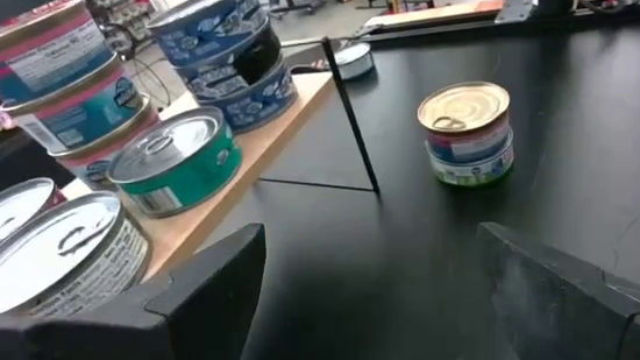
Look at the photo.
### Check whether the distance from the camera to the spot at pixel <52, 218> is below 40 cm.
Yes.

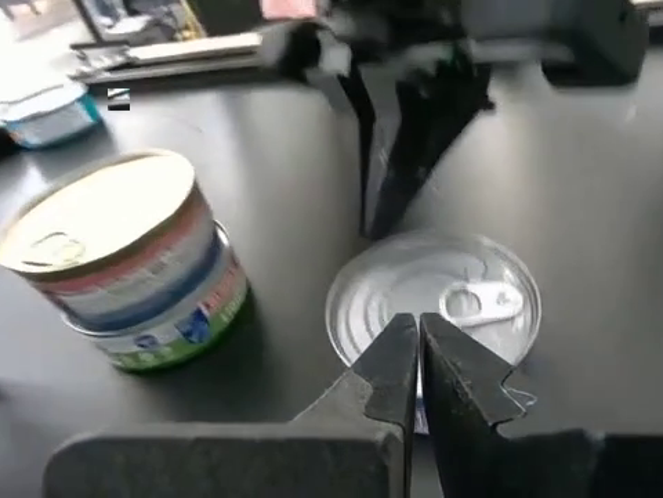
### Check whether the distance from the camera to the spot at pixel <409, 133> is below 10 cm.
No.

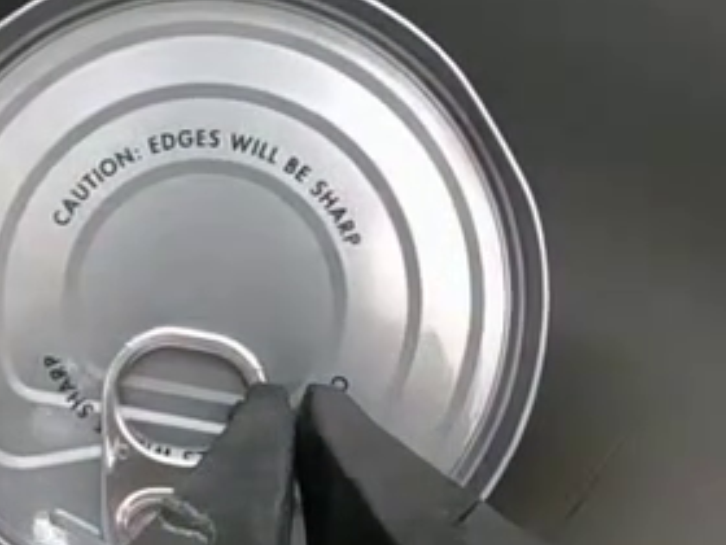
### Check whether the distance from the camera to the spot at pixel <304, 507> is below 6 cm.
No.

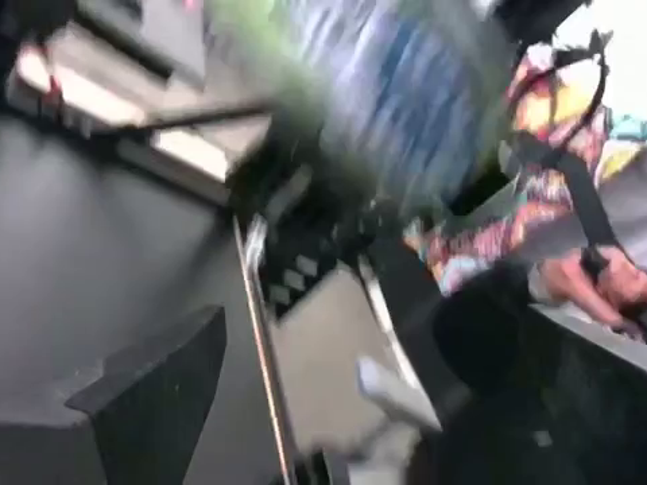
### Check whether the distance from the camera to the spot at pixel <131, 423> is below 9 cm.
Yes.

